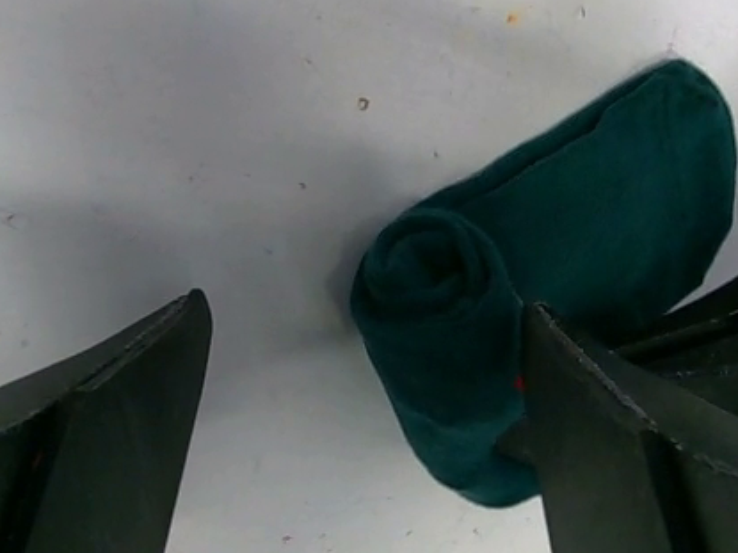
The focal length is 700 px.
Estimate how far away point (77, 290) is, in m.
0.143
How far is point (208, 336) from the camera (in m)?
0.150
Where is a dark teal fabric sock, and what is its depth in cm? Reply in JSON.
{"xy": [600, 223], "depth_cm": 19.5}
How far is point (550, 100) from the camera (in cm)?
18.4
